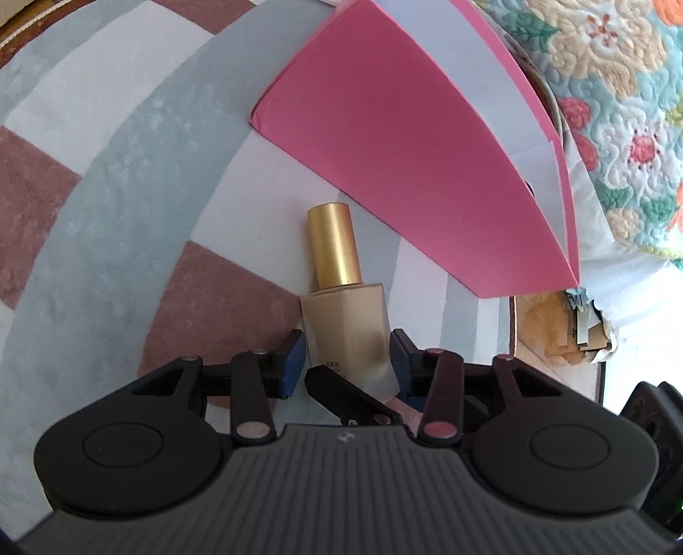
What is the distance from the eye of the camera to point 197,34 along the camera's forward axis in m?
0.157

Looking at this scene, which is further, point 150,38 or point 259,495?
point 150,38

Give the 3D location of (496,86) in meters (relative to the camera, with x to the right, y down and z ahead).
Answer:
(0.168, -0.190, 0.281)

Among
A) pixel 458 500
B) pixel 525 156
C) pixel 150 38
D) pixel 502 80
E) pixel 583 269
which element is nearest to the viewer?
pixel 458 500

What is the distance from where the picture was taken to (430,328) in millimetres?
242

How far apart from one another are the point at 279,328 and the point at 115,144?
0.414 feet

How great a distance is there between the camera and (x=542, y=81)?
11.23 inches

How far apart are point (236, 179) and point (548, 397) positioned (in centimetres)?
16.5

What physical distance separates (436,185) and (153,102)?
0.547ft

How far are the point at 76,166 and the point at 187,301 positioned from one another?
85 millimetres

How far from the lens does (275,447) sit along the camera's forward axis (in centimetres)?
5.5

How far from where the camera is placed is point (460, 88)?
0.981 ft

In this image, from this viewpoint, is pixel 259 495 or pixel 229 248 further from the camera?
pixel 229 248

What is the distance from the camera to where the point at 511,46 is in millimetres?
278

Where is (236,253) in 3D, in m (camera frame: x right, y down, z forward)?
(-0.052, -0.004, 0.153)

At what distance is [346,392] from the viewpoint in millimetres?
122

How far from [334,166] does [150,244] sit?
0.376ft

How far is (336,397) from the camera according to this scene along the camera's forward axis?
126mm

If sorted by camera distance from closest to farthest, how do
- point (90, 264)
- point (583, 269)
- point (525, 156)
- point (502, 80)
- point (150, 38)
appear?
point (90, 264)
point (150, 38)
point (502, 80)
point (525, 156)
point (583, 269)

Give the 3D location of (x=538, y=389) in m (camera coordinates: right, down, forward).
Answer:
(0.054, 0.036, 0.071)

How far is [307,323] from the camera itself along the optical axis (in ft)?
0.512

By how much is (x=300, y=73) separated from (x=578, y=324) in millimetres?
906
